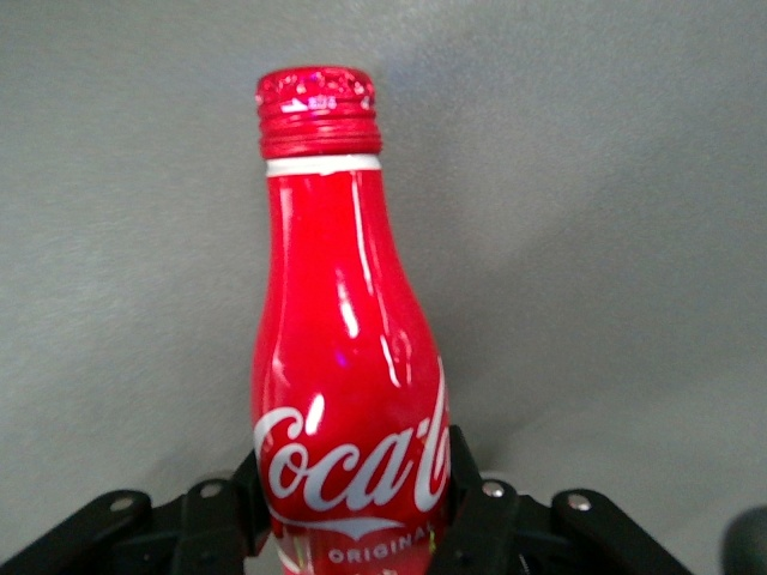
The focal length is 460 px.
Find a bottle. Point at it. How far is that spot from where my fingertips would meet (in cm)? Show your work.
Where the fingertips would meet: at (360, 446), depth ~ 15.5 cm
Bottle: at (350, 394), depth ~ 9.5 cm
Forward = object depth - fingertip depth = 9.5 - 15.5 = -6.0 cm
Right of the fingertips ~ 0.2 cm
Down from the fingertips ~ -3.1 cm
Straight-line distance = sqrt(forward**2 + right**2 + down**2) = sqrt((-6.0)**2 + 0.2**2 + (-3.1)**2) = 6.8 cm
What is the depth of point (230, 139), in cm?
13.8
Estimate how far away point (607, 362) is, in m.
0.16
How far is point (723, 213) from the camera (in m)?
0.15
